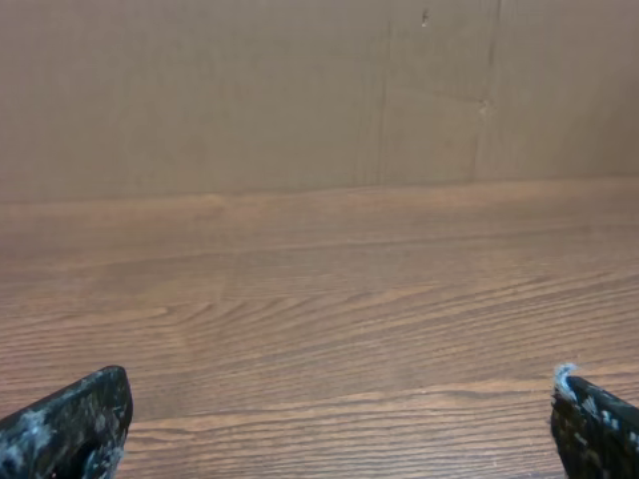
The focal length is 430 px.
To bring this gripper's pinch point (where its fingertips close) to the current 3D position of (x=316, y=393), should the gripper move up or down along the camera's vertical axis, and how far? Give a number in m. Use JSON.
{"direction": "down", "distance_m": 0.075}

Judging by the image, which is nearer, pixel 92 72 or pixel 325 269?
pixel 325 269

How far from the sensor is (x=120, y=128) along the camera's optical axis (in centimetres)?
57.4

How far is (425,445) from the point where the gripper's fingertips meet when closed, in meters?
0.208

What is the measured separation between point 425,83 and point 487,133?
0.124m

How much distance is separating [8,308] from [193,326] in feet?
0.573

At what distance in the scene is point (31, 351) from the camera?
0.353 metres

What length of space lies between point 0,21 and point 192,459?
20.94 inches

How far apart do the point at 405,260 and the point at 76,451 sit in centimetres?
40.3

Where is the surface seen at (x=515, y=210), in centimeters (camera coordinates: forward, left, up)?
(55.9, -26.2, 3.8)

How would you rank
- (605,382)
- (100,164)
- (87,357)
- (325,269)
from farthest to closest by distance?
(100,164)
(325,269)
(87,357)
(605,382)

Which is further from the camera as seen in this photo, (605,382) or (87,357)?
(87,357)

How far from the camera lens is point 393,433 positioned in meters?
0.277

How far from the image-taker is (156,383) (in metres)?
0.321

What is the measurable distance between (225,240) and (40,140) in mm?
287

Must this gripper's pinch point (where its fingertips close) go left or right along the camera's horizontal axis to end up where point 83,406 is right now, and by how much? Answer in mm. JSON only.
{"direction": "left", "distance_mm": 48}

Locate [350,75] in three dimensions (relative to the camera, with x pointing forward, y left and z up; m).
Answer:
(0.565, -0.042, 0.216)

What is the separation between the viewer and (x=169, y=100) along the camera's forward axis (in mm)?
562

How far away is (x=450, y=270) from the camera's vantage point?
0.439 metres

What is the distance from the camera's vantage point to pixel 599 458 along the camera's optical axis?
0.252 feet

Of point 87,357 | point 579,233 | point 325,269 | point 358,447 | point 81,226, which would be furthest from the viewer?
point 81,226

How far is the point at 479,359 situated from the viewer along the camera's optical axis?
331 mm

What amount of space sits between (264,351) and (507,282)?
0.246 metres

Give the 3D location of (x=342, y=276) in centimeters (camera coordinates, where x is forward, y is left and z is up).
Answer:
(43.4, -2.4, -3.7)

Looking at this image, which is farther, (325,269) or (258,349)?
(325,269)

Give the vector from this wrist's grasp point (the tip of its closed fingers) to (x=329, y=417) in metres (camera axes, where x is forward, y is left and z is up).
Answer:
(0.196, -0.002, -0.086)

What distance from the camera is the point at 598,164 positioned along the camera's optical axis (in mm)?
654
